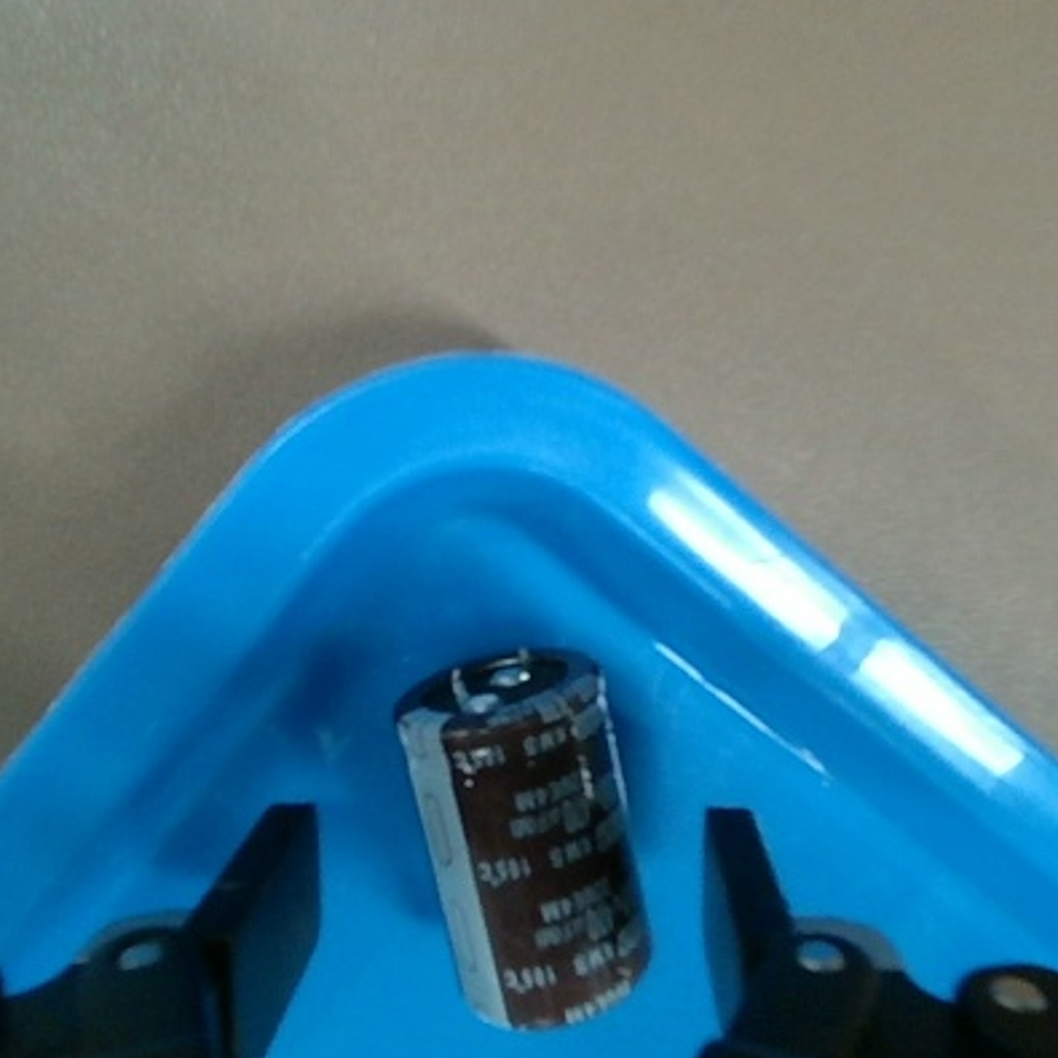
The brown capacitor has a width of 0.027 metres.
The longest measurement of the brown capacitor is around 0.049 metres.
